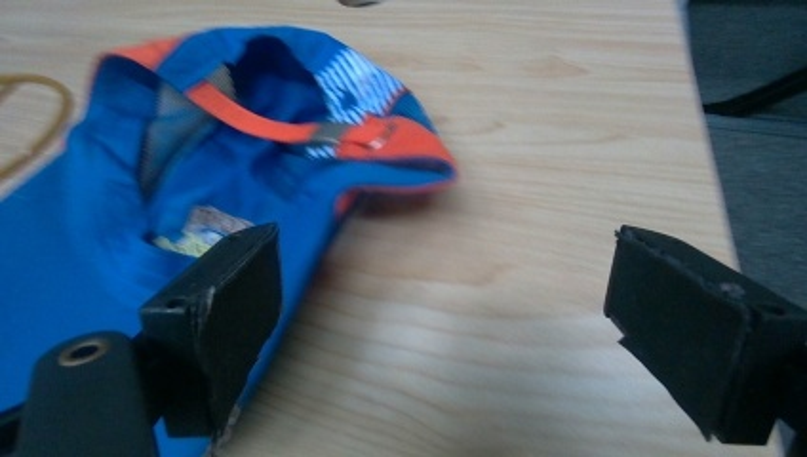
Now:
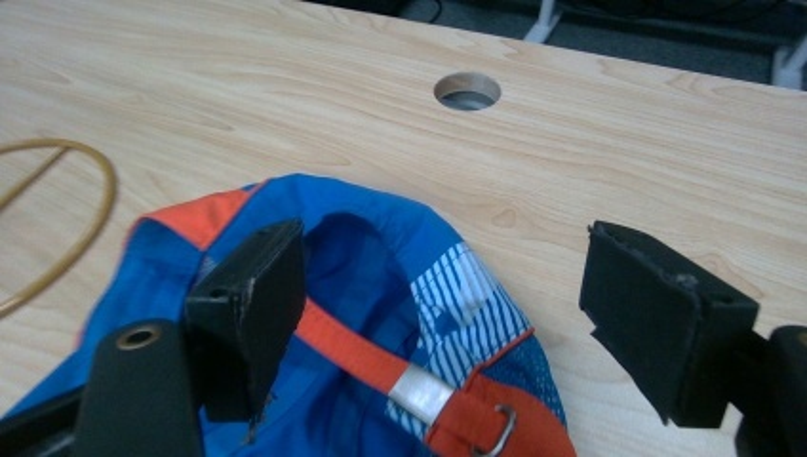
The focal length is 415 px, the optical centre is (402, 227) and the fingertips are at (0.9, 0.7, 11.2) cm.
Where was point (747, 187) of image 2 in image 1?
[579, 17]
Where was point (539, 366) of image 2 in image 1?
[416, 108]
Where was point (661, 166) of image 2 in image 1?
[516, 15]
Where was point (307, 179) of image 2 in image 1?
[230, 30]
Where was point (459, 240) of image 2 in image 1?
[348, 46]
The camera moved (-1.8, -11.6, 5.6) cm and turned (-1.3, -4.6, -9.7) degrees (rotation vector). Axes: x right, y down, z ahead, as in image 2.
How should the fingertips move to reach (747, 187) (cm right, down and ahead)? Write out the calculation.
Match in image 1: (579, 17)
Lens distortion: small
Corrected for the turn = (579, 17) rotated by (1.3, 4.6, 9.7) degrees = (658, 33)
Disparity in y = 33 − 187 = -154 px
Pixels from centre = 33 − 227 = -194 px
Depth = (focal length × move down − pixels from centre × move ahead) ÷ disparity = (415 × (-11.6) − (-194) × 5.6) ÷ (-154) = (-4814 − (-1086.4)) ÷ (-154) = -3727.6 ÷ (-154) = 24.2 cm
Right of the camera ≈ 20.3 cm
Down from the camera ≈ -2.4 cm
Offset = (right, down, depth) − fingertips = (20.3, -2.4, 24.2) − (0.9, 0.7, 11.2) = (19.4, -3.1, 13.0) cm
Between the fingers? no
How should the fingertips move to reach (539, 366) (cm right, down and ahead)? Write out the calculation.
Match in image 1: (416, 108)
Lens distortion: small
Corrected for the turn = (416, 108) rotated by (1.3, 4.6, 9.7) degrees = (471, 104)
Disparity in y = 104 − 366 = -262 px
Pixels from centre = 104 − 227 = -123 px
Depth = (focal length × move down − pixels from centre × move ahead) ÷ disparity = (415 × (-11.6) − (-123) × 5.6) ÷ (-262) = (-4814 − (-688.8)) ÷ (-262) = -4125.2 ÷ (-262) = 15.7 cm
Right of the camera = (x − centre x) × depth ÷ focal length = (539 − 402) × 15.7 ÷ 415 = 5.2 cm
Down from the camera = (y − centre y) × depth ÷ focal length = (366 − 227) × 15.7 ÷ 415 = 5.3 cm
Offset = (right, down, depth) − fingertips = (5.2, 5.3, 15.7) − (0.9, 0.7, 11.2) = (4.3, 4.6, 4.5) cm
Between the fingers? no
